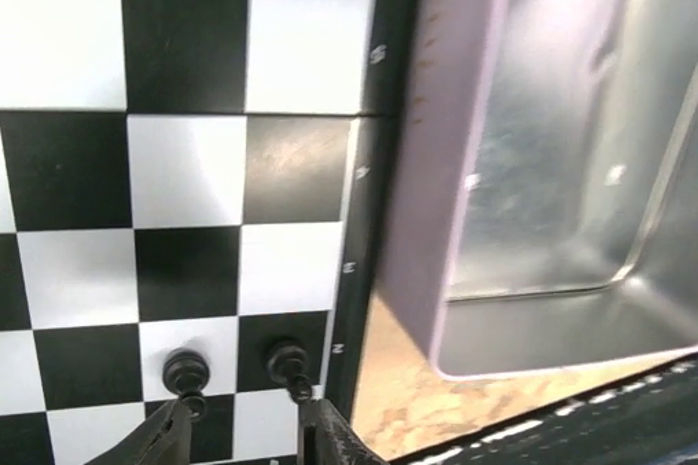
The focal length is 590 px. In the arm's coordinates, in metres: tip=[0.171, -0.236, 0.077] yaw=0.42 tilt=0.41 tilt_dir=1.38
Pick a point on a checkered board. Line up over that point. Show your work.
Checkered board: at (32, 169)
Spot straight below the gripper: (219, 317)
Error right in the image ≈ -0.048 m
Error up in the image ≈ 0.052 m
Image right, in the arm's axes = (cos(yaw), sin(yaw)) = (cos(0.42), sin(0.42)) = (0.913, 0.408)
Image up, in the arm's axes = (-sin(yaw), cos(yaw)) = (-0.408, 0.913)
Move = error right * image right + error up * image up = -0.048 * (0.913, 0.408) + 0.052 * (-0.408, 0.913) = (-0.065, 0.028) m
Goal = tip + move = (0.171, -0.236) + (-0.065, 0.028) = (0.106, -0.208) m
Length of the move = sqrt((-0.065)^2 + 0.028^2) = 0.071 m
Lined up before moving (within 0.02 m)? 0.071 >= 0.02, so no
